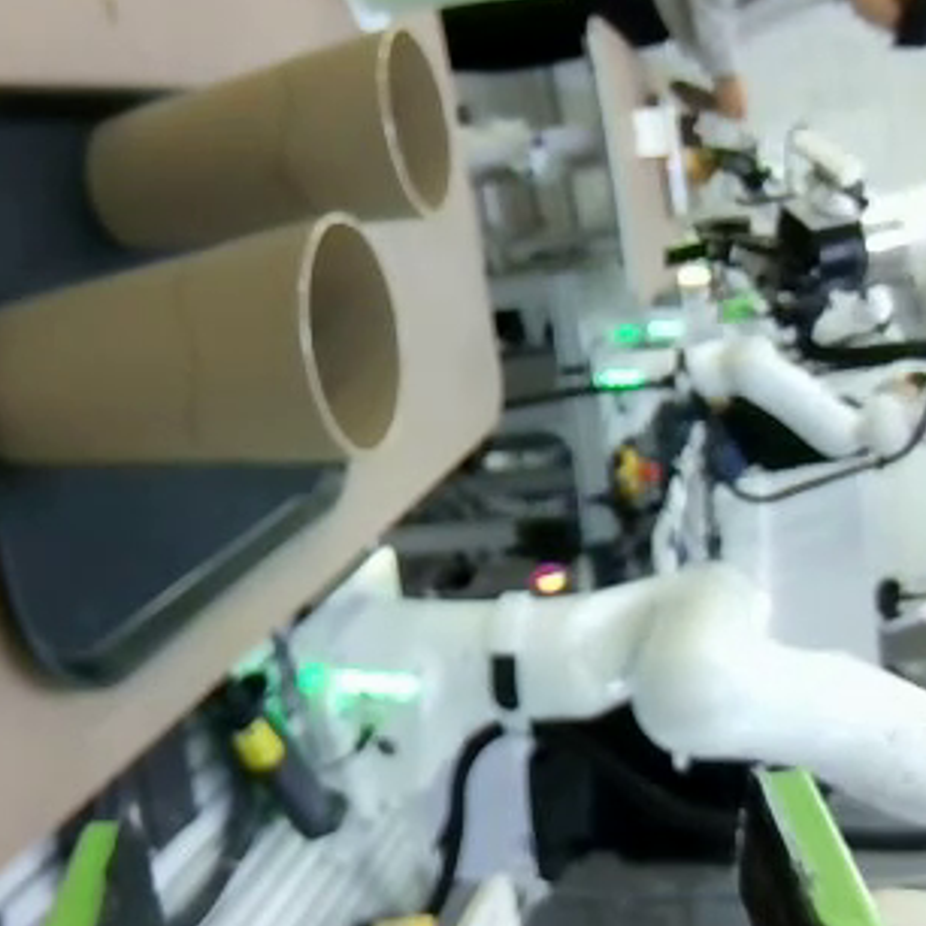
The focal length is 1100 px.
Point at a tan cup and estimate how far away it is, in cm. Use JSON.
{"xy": [337, 131], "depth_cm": 43.7}
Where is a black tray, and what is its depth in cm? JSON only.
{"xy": [107, 555], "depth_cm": 49.5}
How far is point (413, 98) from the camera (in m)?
0.50
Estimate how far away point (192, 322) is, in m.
0.36
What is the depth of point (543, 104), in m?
3.21
